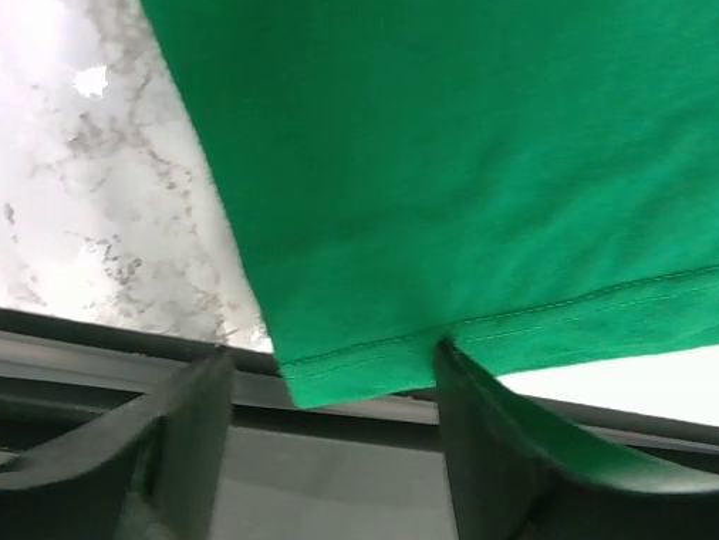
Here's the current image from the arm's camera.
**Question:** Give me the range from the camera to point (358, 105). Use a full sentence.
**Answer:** Seen from the camera, point (358, 105) lies at a depth of 10.1 cm.

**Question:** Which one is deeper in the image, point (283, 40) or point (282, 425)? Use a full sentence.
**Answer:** Between point (282, 425) and point (283, 40), the object deeper in the scene is point (282, 425).

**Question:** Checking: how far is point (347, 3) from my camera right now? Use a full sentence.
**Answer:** Point (347, 3) has a depth from the camera of 8.9 cm.

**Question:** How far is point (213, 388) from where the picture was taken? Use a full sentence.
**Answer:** Point (213, 388) is at a depth of 12.4 cm.

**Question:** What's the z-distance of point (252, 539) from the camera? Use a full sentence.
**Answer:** From the viewpoint of this photo, point (252, 539) is 20.1 cm away.

